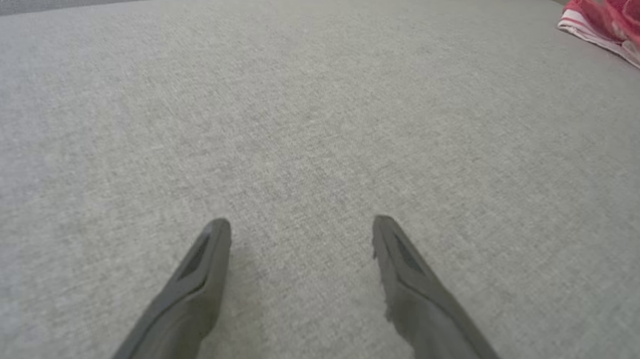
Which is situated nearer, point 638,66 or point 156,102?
point 156,102

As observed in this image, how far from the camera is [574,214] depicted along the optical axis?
0.488 feet

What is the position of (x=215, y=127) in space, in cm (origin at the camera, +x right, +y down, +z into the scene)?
(-4.2, -2.1, 14.4)

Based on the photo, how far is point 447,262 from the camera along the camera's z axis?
118 mm

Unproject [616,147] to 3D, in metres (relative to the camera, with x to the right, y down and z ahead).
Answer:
(0.156, -0.017, 0.194)

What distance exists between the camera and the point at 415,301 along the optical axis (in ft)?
0.25

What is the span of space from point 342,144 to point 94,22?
17.0cm

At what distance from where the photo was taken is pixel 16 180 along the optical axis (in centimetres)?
10.8

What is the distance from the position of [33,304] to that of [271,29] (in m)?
0.19

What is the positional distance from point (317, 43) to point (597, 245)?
6.67 inches

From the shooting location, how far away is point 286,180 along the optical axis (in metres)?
0.13

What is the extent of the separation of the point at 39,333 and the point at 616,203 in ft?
0.70

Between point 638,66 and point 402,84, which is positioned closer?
point 402,84

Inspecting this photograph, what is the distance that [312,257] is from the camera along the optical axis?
109 mm

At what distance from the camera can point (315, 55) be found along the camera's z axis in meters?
0.20

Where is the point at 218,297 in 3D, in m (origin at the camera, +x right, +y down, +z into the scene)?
(-0.024, 0.028, 0.084)

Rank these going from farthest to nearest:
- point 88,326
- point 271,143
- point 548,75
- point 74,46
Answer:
point 548,75, point 74,46, point 271,143, point 88,326

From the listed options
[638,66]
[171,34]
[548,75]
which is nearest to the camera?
[171,34]

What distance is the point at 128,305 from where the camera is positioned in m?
0.09

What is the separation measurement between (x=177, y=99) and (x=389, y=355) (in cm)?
12.9

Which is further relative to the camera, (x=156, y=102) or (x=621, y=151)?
(x=621, y=151)

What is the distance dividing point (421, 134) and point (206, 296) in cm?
12.1

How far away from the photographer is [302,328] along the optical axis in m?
0.09
